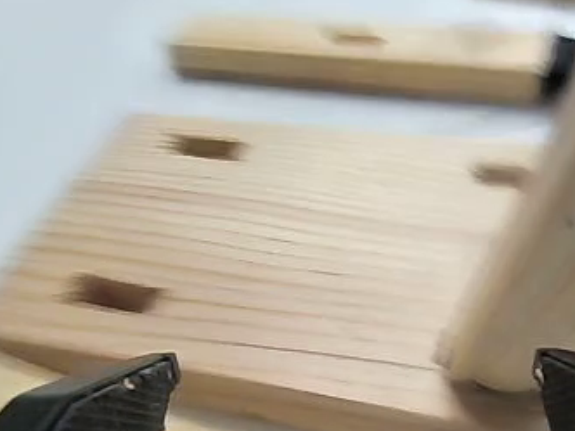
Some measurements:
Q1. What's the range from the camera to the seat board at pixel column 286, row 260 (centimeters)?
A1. 19.2 centimeters

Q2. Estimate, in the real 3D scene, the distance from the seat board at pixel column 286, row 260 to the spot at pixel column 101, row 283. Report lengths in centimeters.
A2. 7.1 centimeters

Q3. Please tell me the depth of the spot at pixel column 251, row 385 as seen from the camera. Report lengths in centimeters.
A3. 15.9 centimeters

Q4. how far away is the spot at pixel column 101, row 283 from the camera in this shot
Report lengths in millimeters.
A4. 204 millimeters

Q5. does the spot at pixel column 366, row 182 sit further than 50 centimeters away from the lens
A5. no

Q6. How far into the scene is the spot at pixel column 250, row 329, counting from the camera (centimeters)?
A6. 17.2 centimeters

